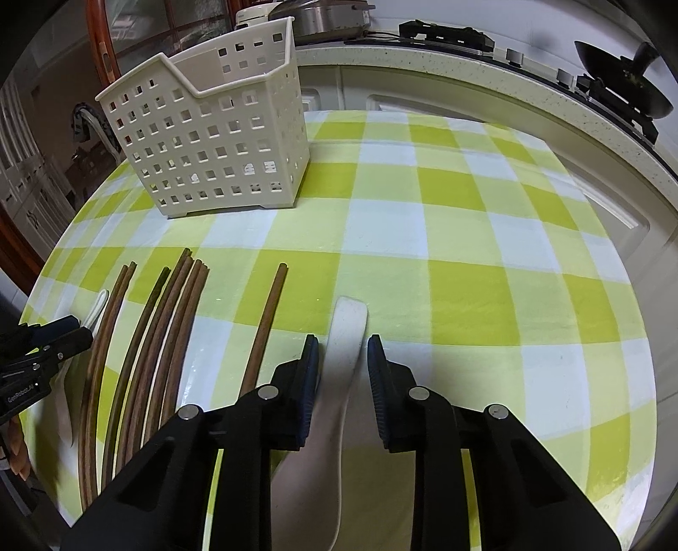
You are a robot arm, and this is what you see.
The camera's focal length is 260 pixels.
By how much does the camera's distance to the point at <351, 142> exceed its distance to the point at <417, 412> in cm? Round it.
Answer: 19 centimeters more distance.
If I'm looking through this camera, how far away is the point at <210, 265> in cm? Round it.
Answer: The camera is 18 centimeters from the point at <210, 265>.
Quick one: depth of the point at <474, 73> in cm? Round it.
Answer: It's 26 centimeters away.
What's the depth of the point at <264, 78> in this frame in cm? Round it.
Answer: Approximately 11 centimeters.
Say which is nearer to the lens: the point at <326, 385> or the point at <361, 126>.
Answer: It looks like the point at <326, 385> is nearer.
